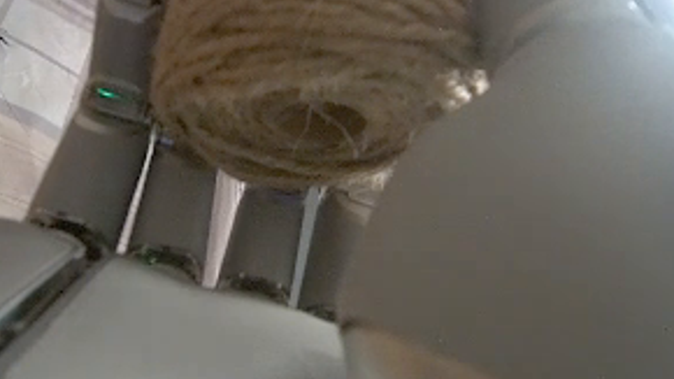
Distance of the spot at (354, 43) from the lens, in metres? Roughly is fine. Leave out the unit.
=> 0.08
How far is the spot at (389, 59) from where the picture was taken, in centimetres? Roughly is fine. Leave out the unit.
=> 9
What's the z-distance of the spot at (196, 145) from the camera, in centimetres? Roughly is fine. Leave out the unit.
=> 10
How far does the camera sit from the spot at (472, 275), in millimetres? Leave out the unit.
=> 53
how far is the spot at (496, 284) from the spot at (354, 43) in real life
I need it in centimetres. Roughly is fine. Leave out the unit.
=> 5
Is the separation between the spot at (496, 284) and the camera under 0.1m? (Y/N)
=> Y
